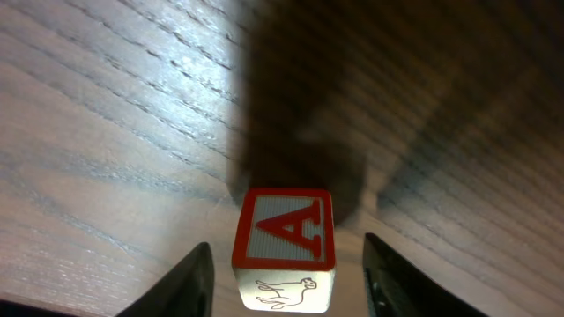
[INFO] closest to lens, point (x=113, y=192) or point (x=183, y=111): Point (x=183, y=111).
[INFO] point (x=420, y=226)-point (x=337, y=149) closer to camera: Point (x=337, y=149).
[INFO] nearer to lens (point (x=561, y=244) / point (x=501, y=75)): Point (x=501, y=75).
[INFO] point (x=337, y=149) distance from point (x=420, y=226): 5 cm.
[INFO] point (x=192, y=202) z distance from camera: 11 cm.
